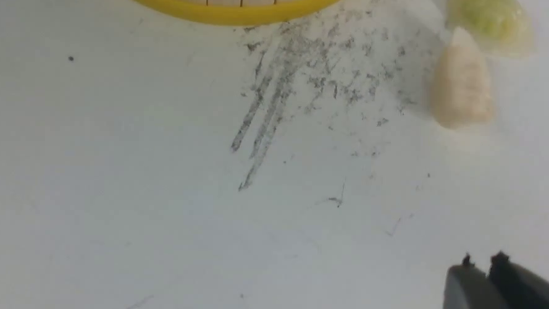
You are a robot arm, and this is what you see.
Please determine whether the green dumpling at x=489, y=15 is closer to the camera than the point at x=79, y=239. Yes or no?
no
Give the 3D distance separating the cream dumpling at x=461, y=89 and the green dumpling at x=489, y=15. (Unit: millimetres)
approximately 55 millimetres
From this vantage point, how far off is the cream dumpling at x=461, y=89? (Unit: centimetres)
approximately 30.1 centimetres
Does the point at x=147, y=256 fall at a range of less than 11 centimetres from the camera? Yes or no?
no
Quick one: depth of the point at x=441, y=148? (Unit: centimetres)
approximately 31.1 centimetres
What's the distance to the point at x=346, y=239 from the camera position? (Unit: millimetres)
approximately 286 millimetres
